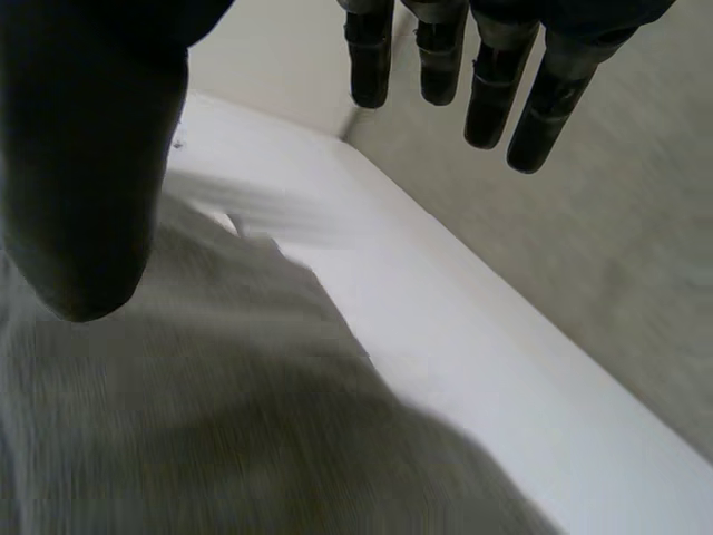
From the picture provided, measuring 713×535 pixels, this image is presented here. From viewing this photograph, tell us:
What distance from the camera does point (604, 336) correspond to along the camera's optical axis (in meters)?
0.597

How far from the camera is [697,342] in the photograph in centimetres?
52.7

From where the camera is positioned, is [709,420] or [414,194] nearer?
[709,420]

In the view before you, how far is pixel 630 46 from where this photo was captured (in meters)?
0.590

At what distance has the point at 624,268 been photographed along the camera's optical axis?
1.919 ft

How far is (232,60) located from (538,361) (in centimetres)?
64.4

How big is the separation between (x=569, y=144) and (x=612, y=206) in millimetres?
112

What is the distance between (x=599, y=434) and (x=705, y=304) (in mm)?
225

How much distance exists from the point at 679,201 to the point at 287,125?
0.619m

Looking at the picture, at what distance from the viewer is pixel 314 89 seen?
32.99 inches

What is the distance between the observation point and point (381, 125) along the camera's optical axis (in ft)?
2.939

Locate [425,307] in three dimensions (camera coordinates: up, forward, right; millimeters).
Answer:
(-47, 483, 79)

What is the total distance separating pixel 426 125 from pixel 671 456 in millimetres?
620

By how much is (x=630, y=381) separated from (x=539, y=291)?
0.166 metres

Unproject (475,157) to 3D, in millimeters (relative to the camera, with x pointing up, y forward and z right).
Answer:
(181, 746, 208)

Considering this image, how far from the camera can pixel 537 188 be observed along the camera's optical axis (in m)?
0.670

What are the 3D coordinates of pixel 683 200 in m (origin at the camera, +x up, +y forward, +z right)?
(0.080, 0.542, 0.413)

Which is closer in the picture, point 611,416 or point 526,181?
point 611,416

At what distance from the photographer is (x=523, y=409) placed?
1.357 ft

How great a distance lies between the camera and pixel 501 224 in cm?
70.7
